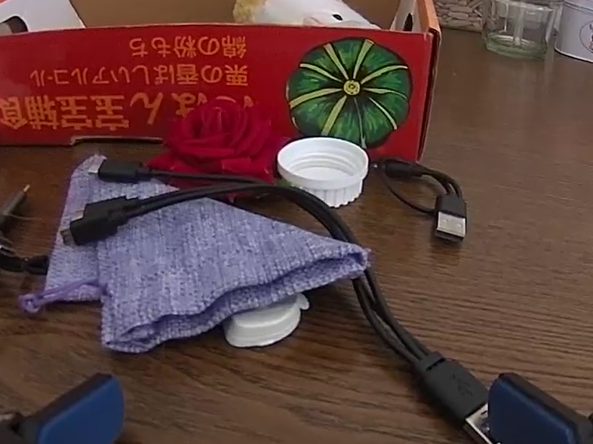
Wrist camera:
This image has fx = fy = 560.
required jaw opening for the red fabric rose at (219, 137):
54 millimetres
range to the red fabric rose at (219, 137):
234 millimetres
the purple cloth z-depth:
187 millimetres
